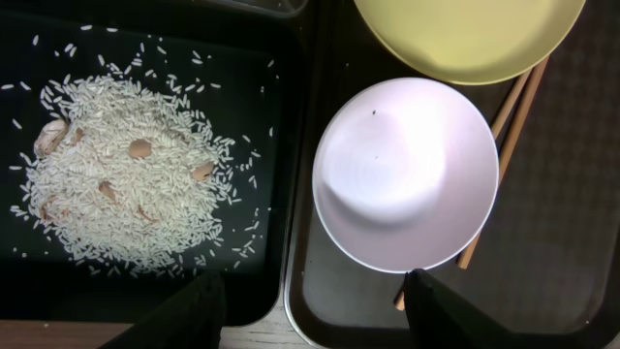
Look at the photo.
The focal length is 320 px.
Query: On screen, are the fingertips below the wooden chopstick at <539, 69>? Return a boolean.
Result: True.
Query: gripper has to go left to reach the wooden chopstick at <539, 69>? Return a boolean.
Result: False
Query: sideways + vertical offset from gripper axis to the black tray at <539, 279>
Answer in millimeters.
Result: The gripper should go 194 millimeters to the right and 125 millimeters down.
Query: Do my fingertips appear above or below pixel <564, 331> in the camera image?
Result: The fingertips appear above pixel <564, 331> in the camera image.
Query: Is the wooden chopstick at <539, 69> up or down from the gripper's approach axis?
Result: Move up.
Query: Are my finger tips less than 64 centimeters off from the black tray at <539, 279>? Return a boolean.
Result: True
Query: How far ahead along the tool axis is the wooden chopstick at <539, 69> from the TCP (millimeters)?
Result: It's 184 millimeters.
